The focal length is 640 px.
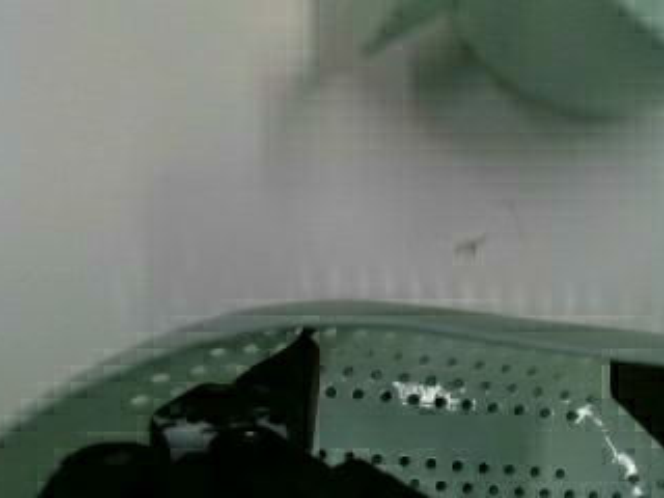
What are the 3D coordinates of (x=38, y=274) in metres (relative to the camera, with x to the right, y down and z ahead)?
(-0.097, 0.009, 0.214)

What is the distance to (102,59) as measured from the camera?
0.218 meters

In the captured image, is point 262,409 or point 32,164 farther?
point 32,164

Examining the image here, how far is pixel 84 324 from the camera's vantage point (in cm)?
21.2

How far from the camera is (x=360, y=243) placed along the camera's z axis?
0.216 metres

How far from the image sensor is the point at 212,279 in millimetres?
213

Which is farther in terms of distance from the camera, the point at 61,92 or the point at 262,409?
the point at 61,92

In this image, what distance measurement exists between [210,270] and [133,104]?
0.203 ft

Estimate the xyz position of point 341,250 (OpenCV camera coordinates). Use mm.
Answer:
(3, 0, 216)

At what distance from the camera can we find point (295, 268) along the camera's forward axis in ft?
0.703

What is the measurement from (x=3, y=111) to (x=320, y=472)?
0.184 meters

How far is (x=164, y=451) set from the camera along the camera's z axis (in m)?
0.106

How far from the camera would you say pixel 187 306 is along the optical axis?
21.3cm

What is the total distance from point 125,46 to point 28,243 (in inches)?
2.90

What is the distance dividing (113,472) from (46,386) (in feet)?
0.437

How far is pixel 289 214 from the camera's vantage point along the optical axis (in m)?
0.215

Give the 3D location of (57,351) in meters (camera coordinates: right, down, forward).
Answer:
(-0.090, 0.034, 0.212)

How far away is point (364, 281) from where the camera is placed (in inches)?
8.47

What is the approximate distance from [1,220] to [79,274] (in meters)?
0.032

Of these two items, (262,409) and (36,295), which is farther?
(36,295)
